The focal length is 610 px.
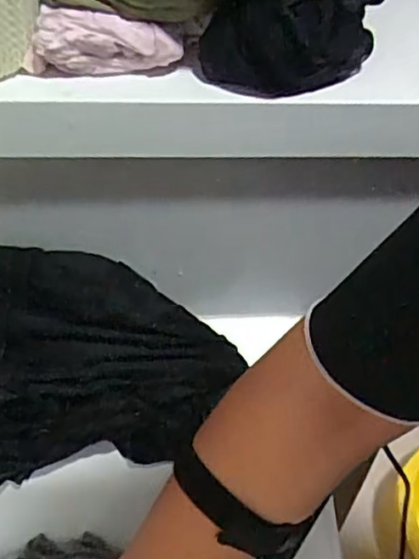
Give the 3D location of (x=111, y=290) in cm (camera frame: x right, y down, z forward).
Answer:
(-7.7, 0.9, 47.7)

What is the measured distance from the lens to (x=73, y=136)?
40.6 centimetres

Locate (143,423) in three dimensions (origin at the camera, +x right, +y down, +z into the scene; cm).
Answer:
(-5.2, 11.3, 47.2)

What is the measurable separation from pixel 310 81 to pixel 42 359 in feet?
0.902

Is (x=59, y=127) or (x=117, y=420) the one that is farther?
(x=117, y=420)

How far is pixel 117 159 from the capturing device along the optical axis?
42.3cm

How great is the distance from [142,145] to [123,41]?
66mm

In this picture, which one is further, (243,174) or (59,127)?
(243,174)

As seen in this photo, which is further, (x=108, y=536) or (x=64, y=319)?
(x=108, y=536)

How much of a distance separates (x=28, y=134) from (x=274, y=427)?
0.811 ft

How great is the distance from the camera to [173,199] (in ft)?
1.530

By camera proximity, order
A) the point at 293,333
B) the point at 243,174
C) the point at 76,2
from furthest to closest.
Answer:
the point at 243,174, the point at 76,2, the point at 293,333

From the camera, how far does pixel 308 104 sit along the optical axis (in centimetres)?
39.9

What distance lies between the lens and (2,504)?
499 mm

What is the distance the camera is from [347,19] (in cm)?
39.2

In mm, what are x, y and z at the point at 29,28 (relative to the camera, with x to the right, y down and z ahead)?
(-115, -160, 393)

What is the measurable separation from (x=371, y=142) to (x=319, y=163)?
0.039 meters

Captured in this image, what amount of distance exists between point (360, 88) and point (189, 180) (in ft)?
0.443

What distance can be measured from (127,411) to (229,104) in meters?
0.240

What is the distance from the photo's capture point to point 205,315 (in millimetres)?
576

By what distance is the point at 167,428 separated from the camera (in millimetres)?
476

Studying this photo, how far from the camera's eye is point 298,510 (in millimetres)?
338

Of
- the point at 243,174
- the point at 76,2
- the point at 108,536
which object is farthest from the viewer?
the point at 108,536
